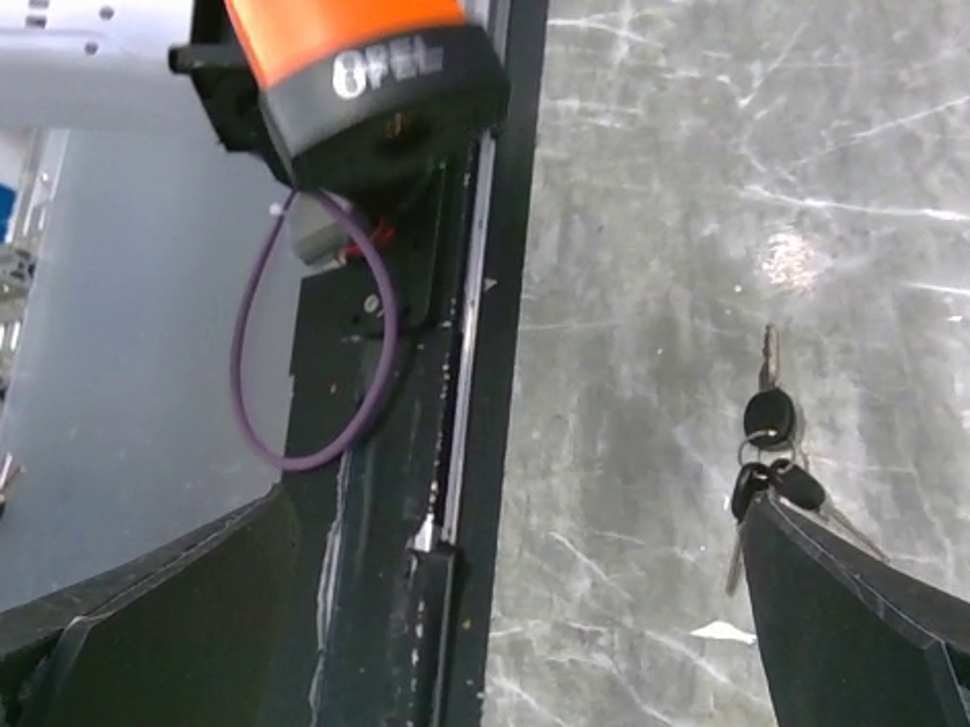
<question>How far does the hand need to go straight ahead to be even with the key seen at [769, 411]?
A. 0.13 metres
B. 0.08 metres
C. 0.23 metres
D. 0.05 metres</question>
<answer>A</answer>
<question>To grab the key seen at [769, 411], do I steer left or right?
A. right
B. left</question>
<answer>A</answer>
